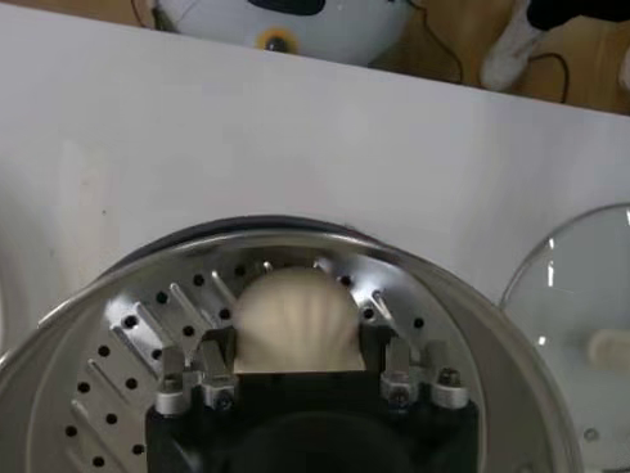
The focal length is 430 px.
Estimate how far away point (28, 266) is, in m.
0.374
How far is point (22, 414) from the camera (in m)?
0.226
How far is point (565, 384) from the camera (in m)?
0.443
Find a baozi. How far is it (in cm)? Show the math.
Position in the image: (296, 319)
Edges: (234, 321), (359, 319)
Size in pixels = √((359 - 234)² + (321 - 319)²) = 125 px
Real size ≈ 7.1 cm
Distance from the camera = focal length · real size / size in pixels = 430 · 7.1 / 125 = 24.4 cm
